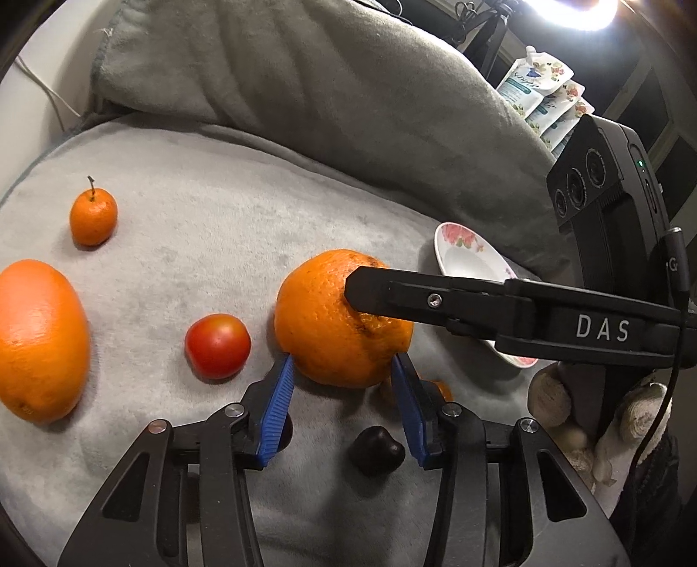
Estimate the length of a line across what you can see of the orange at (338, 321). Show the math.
Physical size ≈ 6.9 cm
Endpoints: (310, 259), (369, 387)
Size in pixels = √((369 − 310)² + (387 − 259)²) = 141 px
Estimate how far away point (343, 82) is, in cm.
19.6
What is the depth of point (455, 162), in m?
0.27
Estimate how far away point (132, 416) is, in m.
0.08
